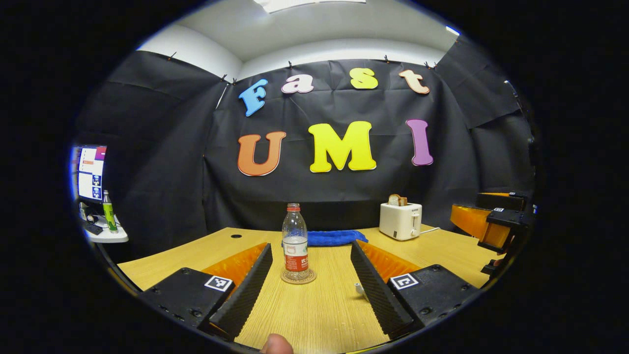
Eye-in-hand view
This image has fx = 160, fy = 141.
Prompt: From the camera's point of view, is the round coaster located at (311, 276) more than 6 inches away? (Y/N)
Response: Y

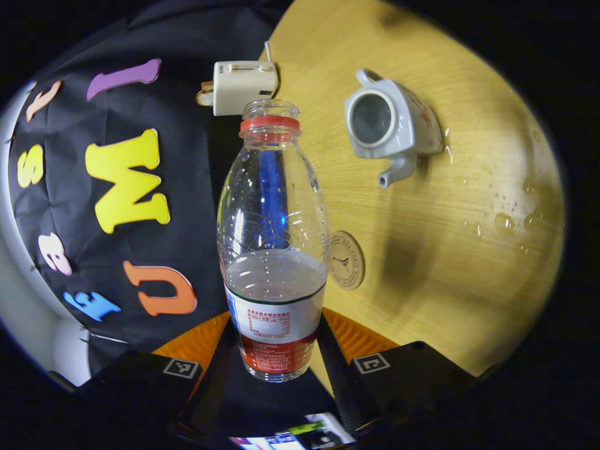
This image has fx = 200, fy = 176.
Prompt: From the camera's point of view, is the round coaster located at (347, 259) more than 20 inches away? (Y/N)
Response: N

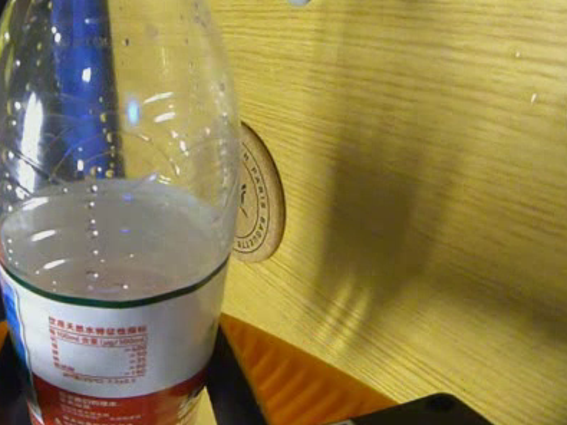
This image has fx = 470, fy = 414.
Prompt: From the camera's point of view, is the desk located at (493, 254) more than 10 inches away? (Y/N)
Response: N

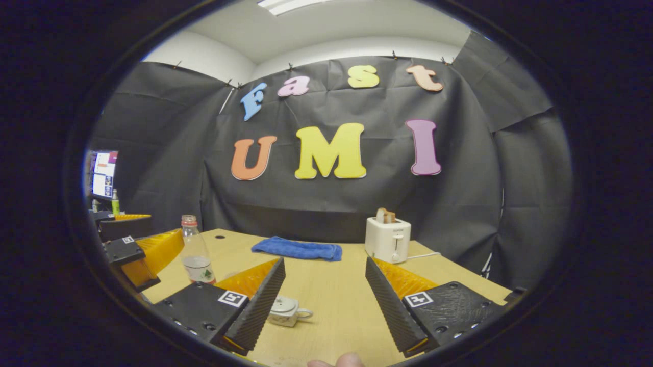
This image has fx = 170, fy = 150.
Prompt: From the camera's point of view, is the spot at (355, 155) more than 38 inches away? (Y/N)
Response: N

